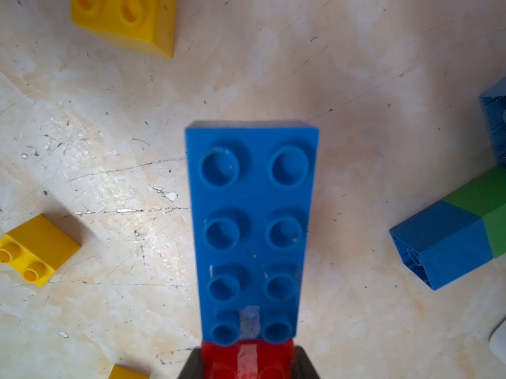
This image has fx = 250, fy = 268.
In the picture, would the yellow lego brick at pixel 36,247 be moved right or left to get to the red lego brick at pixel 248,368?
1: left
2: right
2

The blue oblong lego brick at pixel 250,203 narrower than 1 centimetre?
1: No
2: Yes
1

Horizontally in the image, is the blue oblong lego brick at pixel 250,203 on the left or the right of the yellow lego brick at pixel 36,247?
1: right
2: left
1

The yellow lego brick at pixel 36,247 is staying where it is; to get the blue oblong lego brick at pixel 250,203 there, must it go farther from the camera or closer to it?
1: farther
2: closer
1

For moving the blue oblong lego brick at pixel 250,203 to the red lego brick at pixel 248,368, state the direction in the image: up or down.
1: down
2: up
1

